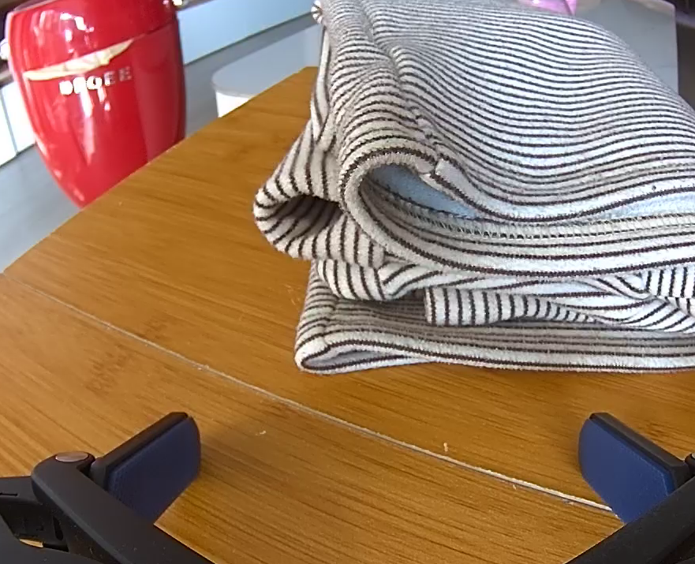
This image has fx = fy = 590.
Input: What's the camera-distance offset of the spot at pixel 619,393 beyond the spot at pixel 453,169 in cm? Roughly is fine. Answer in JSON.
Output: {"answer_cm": 4}
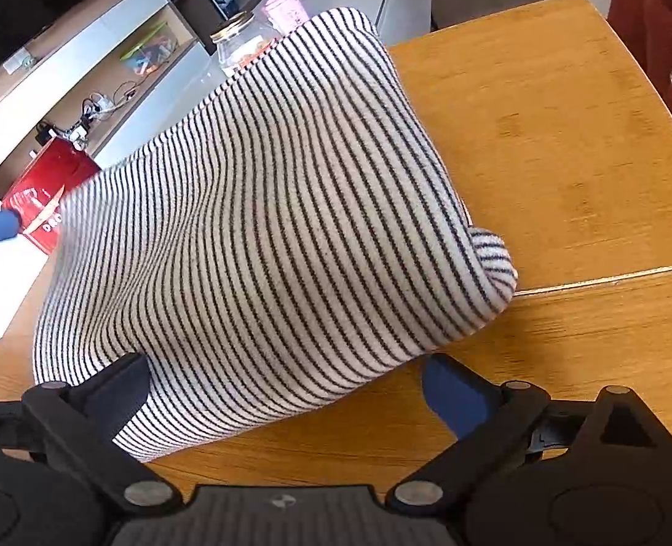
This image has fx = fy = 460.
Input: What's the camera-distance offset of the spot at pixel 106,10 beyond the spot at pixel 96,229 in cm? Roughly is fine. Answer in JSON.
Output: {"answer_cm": 191}
